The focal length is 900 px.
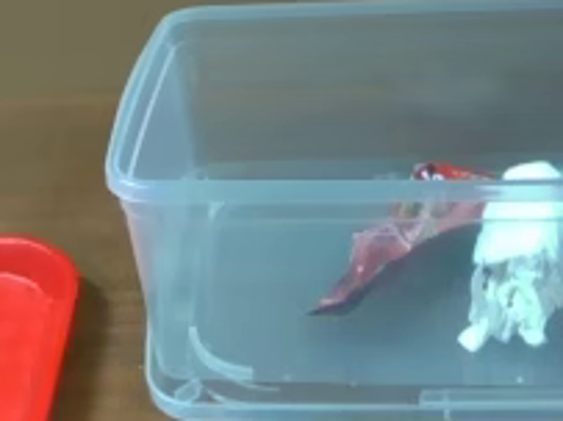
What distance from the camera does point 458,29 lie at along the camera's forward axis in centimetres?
45.9

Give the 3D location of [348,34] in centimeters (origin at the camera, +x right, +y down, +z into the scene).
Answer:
(3.3, -9.0, 45.9)

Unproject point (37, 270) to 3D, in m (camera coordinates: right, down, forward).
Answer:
(-0.118, 0.028, 0.429)

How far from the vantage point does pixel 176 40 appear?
1.446ft

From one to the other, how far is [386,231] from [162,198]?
0.255 feet

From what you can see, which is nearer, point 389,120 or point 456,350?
point 456,350

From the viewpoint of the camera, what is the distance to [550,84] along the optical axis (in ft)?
1.576

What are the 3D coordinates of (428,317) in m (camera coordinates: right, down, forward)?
(0.056, 0.040, 0.362)

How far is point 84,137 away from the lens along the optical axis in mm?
564

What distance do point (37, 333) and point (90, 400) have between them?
1.83 inches

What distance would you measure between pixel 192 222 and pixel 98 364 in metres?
0.109

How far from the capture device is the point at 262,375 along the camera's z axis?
370 millimetres

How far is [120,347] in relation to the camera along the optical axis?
39.6 centimetres

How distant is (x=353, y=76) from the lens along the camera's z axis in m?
0.472

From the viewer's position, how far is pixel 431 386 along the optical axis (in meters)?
0.369

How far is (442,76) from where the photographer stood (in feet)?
1.560

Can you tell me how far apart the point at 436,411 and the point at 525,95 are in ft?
0.654

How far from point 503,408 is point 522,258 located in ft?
0.210

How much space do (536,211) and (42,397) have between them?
194 millimetres
